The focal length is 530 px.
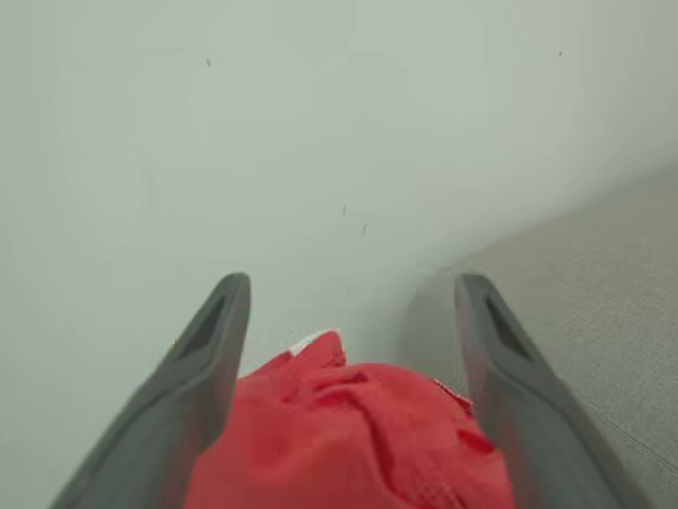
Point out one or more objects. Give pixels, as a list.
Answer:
- garment (348, 497)

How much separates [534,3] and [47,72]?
0.65 meters

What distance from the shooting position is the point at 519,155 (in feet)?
2.80

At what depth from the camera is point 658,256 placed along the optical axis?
1.999ft

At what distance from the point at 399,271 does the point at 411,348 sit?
194 mm

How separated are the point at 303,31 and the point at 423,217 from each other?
0.33 m

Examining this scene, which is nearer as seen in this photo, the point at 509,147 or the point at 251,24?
the point at 251,24

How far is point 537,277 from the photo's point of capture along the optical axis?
602 mm

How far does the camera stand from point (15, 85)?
46.8 centimetres

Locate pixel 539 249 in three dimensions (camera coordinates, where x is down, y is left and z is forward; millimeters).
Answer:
(-6, -257, 657)

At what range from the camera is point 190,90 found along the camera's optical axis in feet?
1.81

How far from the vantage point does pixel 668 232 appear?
659mm

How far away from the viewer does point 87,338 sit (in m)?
0.58

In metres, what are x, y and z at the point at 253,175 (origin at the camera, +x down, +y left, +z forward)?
(-0.094, 0.100, 0.622)

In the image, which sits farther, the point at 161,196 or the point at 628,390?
the point at 161,196

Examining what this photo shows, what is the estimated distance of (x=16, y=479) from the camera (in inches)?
23.13

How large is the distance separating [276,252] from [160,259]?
14.7cm

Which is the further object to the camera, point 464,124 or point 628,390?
point 464,124
